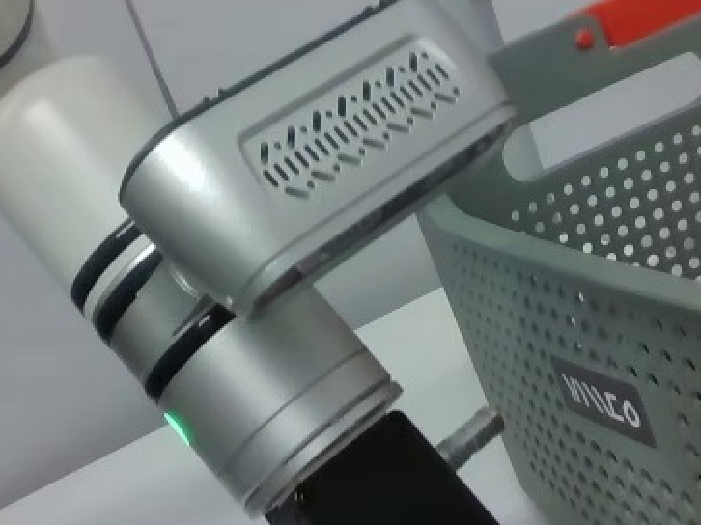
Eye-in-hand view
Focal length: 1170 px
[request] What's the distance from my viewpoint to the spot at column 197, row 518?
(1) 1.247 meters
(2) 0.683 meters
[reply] 2
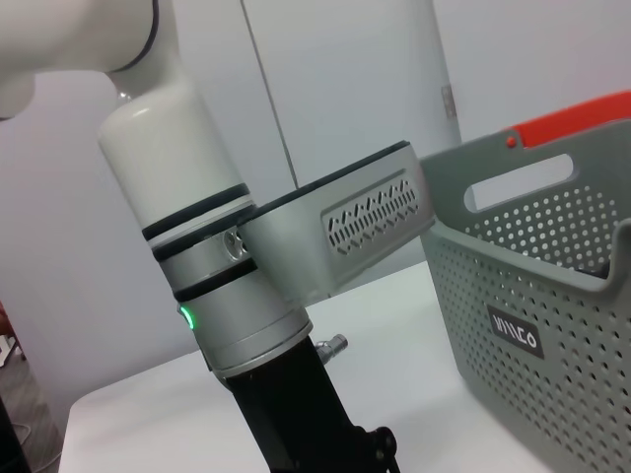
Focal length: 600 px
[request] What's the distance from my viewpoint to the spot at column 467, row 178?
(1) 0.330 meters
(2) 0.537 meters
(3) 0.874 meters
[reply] 2
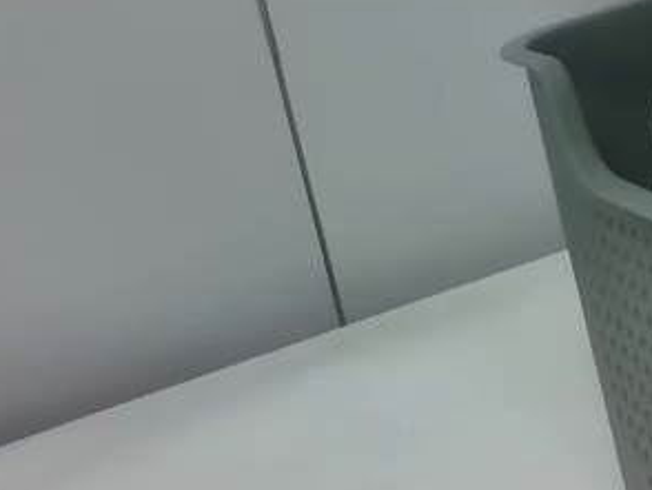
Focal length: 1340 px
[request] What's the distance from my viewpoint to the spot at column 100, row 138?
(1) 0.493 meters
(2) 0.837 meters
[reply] 2
